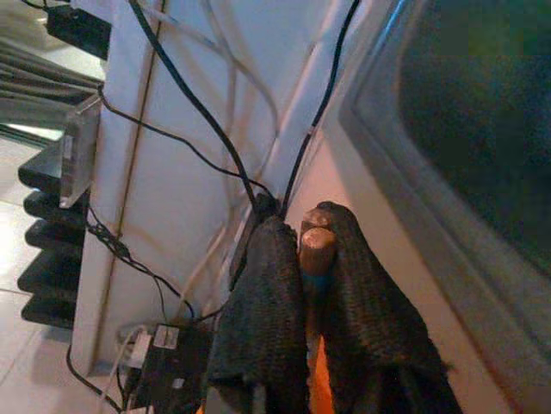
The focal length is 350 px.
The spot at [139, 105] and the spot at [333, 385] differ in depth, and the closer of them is the spot at [333, 385].
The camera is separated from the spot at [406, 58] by 270mm.
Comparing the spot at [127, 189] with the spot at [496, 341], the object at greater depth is the spot at [127, 189].
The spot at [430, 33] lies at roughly 267mm from the camera.
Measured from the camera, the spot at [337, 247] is 76mm away.
